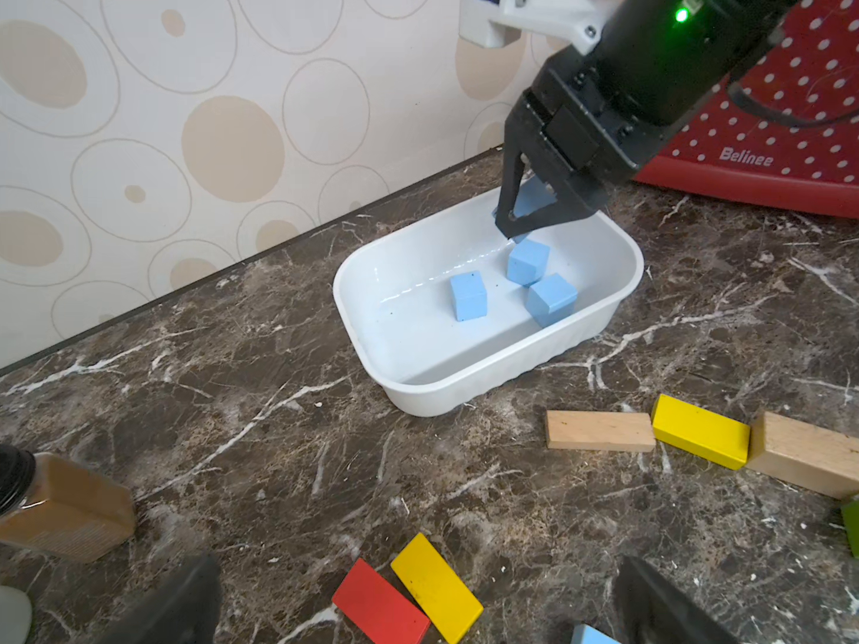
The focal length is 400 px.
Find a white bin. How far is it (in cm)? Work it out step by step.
Pixel: (436, 359)
Opposite edges: (450, 207), (531, 368)
Apparent size = √((531 − 450)² + (368 − 207)²) = 180 px
Real size ≈ 16.6 cm
Distance from the camera = focal length × real size / apparent size = 400 × 16.6 / 180 = 36.9 cm
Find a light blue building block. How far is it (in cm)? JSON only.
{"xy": [549, 303], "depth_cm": 34.5}
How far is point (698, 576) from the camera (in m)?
0.25
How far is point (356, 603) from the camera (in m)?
0.26
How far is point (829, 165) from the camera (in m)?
0.36
